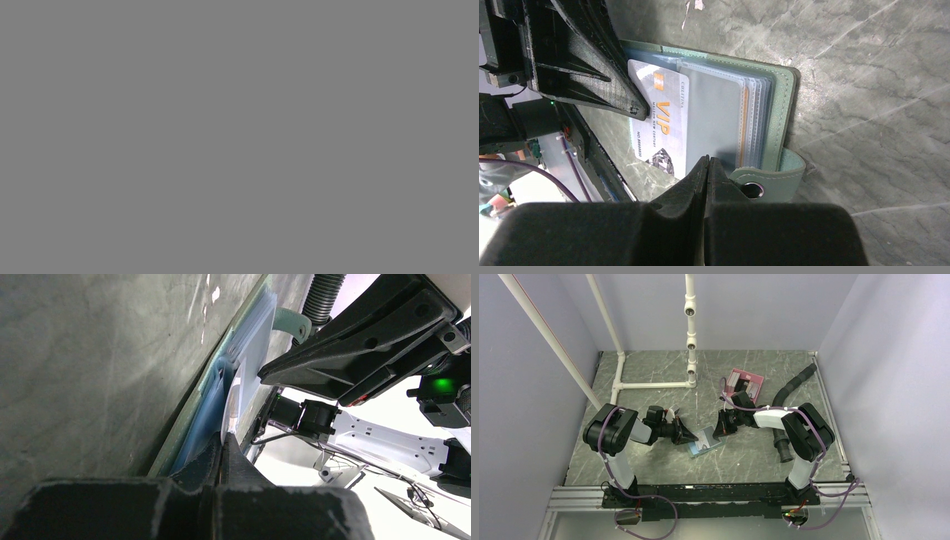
(1) The gripper needs to line up with the silver card near (659,113); what side-to-side move does that take?
Solution: Left: 3.8 centimetres.
(2) How deep is the silver card near (659,113) relative to the fingertips, in the gripper's pointing direction?
Solution: 4.2 centimetres.
